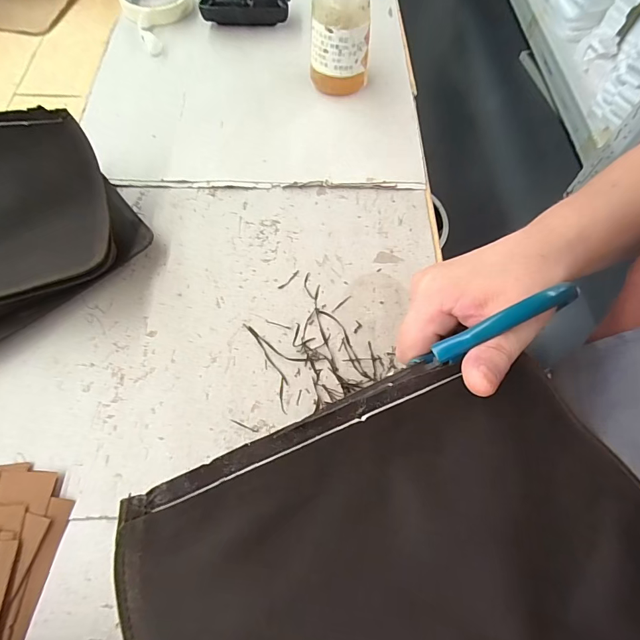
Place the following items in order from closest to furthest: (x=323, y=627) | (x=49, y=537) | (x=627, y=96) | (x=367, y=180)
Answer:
(x=323, y=627) → (x=49, y=537) → (x=367, y=180) → (x=627, y=96)

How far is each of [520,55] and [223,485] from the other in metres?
2.229

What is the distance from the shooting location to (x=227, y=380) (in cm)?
31.0

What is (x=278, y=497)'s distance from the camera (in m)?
0.168

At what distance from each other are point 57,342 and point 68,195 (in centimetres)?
12.0

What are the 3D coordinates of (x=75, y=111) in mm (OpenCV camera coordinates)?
(-269, -230, 439)

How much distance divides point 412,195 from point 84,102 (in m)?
0.374

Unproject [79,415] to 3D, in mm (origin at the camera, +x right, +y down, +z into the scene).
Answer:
(-177, 70, 296)

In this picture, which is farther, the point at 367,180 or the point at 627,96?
the point at 627,96

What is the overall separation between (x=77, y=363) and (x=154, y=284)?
3.39 inches

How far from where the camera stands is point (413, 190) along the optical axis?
395mm

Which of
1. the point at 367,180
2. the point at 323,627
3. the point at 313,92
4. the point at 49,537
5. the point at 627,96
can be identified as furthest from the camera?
the point at 627,96

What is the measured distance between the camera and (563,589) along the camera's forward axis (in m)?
0.159

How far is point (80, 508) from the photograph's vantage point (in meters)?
0.269

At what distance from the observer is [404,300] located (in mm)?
341

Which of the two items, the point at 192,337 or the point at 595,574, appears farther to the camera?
the point at 192,337

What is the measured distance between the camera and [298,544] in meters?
0.164

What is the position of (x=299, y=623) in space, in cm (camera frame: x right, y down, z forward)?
(-0.8, 11.5, 15.1)

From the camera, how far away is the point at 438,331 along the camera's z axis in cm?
22.7

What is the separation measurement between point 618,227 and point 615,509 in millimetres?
168

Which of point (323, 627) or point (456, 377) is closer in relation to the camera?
point (323, 627)

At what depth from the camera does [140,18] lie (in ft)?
1.604

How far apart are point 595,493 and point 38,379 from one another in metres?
0.367
